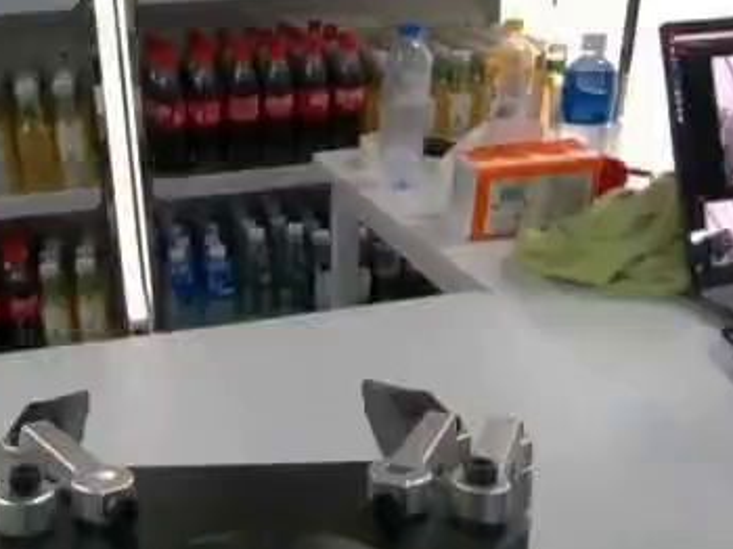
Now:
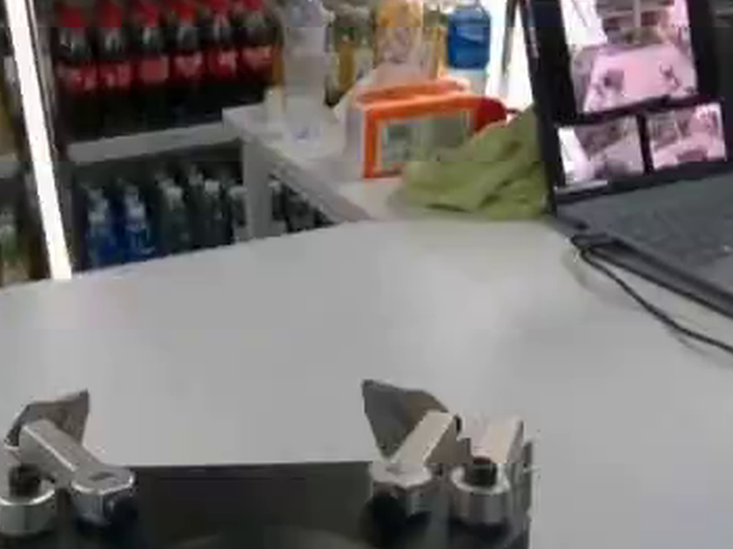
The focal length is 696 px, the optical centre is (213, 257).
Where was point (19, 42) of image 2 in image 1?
[110, 76]
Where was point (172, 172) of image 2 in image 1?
[255, 211]
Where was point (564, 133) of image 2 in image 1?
[711, 206]
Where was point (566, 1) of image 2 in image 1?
[719, 61]
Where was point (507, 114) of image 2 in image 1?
[632, 176]
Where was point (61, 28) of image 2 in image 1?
[152, 63]
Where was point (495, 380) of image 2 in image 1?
[646, 505]
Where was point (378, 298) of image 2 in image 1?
[497, 387]
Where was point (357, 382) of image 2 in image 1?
hidden
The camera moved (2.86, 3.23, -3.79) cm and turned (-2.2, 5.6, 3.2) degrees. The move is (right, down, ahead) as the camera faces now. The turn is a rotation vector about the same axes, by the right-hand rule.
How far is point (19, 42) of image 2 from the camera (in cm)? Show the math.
Same point in image 1: (110, 76)
Lens distortion: small
Without the rotation = (110, 76) rotated by (2.2, -5.6, -3.2) degrees = (27, 51)
Parallax in y = 51 − 42 = 9 px, too small to triangulate
Depth by eye ≈ 113.5 cm
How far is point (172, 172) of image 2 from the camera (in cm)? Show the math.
Same point in image 1: (255, 211)
Lens distortion: small
Without the rotation = (255, 211) rotated by (2.2, -5.6, -3.2) degrees = (184, 184)
Parallax in x = 184 − 172 = 12 px
Pixels from centre = 184 − 213 = -29 px
Depth = (focal length × move right − pixels from centre × move ahead) / parallax = (696 × 2.86 − (-29) × (-3.79)) / 12 = (1990.56 − 109.91) / 12 = 1880.65 / 12 = 156.7 cm
